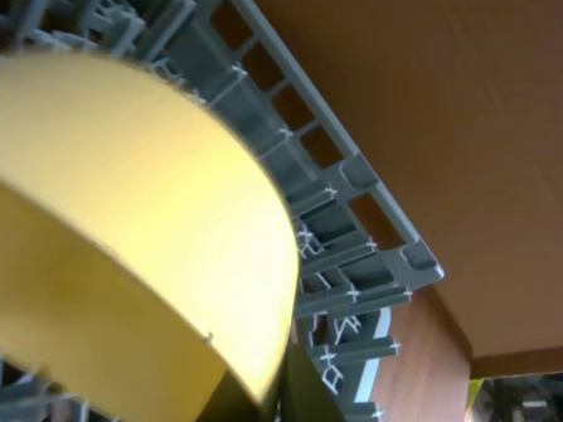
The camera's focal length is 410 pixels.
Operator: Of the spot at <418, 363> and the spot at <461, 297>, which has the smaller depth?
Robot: the spot at <418, 363>
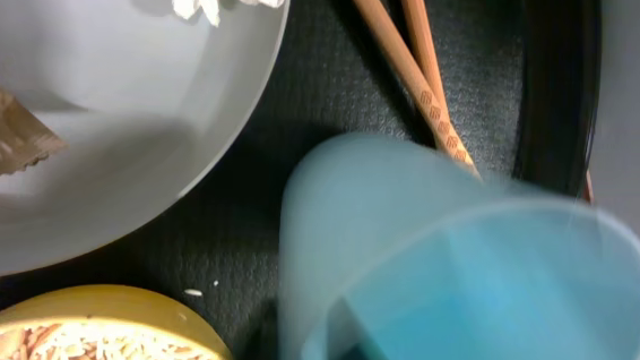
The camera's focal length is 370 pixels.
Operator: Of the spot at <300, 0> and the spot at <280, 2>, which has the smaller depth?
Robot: the spot at <280, 2>
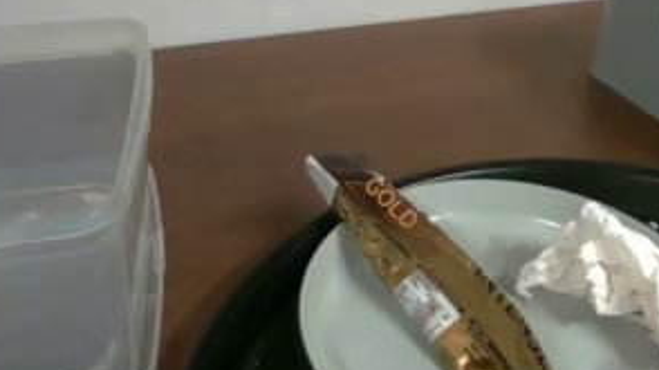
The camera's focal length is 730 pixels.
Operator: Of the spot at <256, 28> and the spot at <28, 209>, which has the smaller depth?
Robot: the spot at <28, 209>
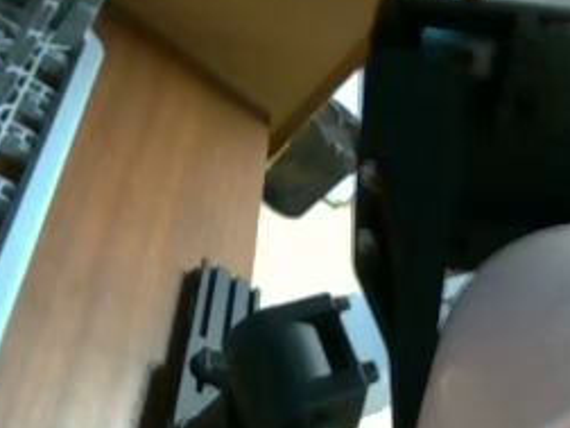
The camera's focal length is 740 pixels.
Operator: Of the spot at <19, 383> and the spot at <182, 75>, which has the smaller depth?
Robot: the spot at <19, 383>
